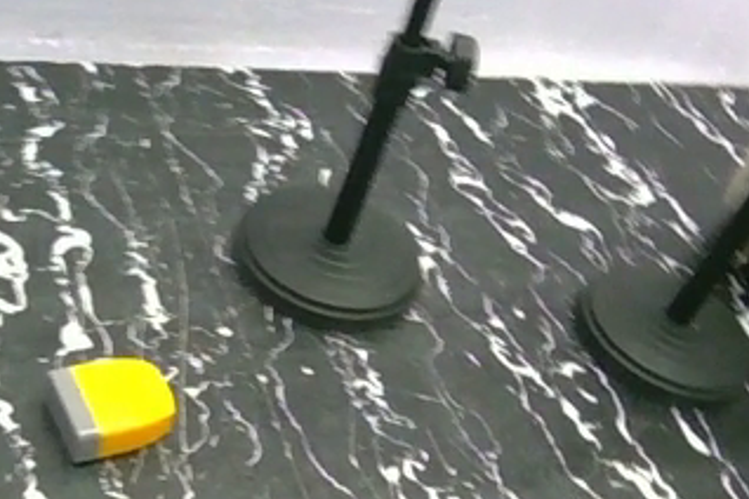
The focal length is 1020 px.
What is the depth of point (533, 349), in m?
0.60
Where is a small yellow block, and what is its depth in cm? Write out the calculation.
Location: (111, 406)
Edges: (54, 420), (170, 391)
Apparent size = √((170 − 54)² + (420 − 391)²) = 120 px
Actual size ≈ 5.6 cm
Distance from the camera = focal length × actual size ÷ apparent size = 1020 × 5.6 ÷ 120 = 47.6 cm
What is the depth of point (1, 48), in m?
0.67
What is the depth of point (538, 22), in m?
0.81
